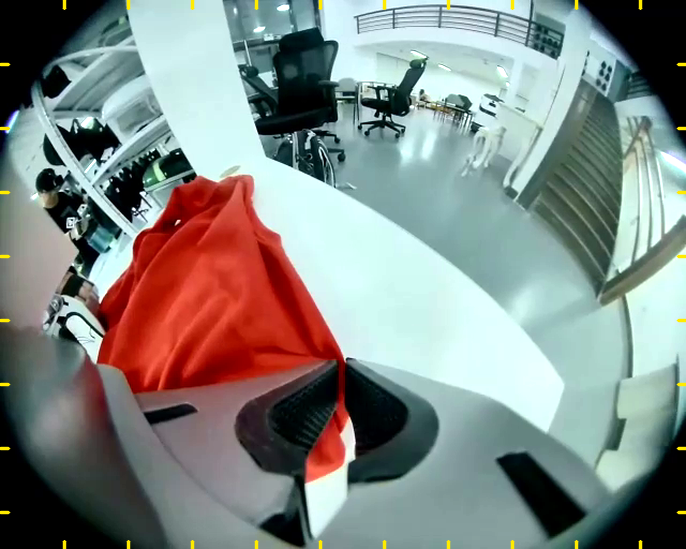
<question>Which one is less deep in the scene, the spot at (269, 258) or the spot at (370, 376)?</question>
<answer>the spot at (370, 376)</answer>
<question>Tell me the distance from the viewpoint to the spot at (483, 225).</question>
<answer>approx. 0.90 m</answer>
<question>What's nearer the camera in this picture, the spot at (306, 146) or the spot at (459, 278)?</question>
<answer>the spot at (459, 278)</answer>
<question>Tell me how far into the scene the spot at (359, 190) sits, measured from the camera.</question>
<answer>approx. 1.07 m</answer>
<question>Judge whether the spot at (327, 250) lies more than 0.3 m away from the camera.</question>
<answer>no</answer>
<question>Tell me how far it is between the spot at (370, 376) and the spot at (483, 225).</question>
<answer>approx. 1.34 m</answer>
